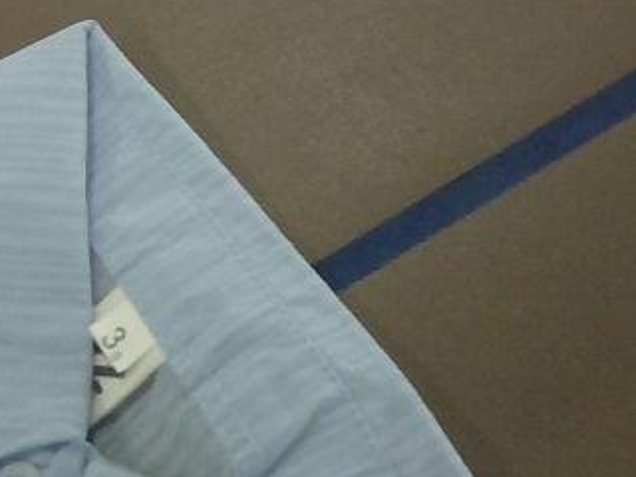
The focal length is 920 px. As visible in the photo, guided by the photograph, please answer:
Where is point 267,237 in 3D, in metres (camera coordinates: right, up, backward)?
(-0.013, 0.000, -0.233)

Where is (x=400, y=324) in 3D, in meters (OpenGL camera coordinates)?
(0.019, -0.020, -0.220)

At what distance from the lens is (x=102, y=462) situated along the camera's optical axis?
21.1 cm

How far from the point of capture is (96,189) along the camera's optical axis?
0.247 meters

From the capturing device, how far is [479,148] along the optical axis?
23.7 cm

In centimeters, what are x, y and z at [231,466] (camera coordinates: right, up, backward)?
(-1.9, -5.0, -20.8)

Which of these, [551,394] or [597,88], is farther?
[597,88]

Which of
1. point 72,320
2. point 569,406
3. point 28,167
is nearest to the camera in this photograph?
point 569,406

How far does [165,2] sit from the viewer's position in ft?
0.903

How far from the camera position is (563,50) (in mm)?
245

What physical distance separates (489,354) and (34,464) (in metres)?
0.107

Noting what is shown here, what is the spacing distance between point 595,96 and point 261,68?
9.1cm

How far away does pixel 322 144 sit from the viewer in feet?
0.804

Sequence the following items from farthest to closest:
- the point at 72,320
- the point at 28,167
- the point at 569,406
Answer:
the point at 28,167 → the point at 72,320 → the point at 569,406

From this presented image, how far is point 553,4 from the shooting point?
0.252 meters

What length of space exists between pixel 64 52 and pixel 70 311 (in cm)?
7.9

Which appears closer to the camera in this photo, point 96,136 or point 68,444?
point 68,444

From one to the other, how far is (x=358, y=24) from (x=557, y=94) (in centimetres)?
5.9

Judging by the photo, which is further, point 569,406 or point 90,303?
point 90,303

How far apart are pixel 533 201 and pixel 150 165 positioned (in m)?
0.101

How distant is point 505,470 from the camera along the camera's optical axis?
0.203 metres

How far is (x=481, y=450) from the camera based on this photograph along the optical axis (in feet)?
0.676

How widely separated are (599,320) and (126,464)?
0.112 m
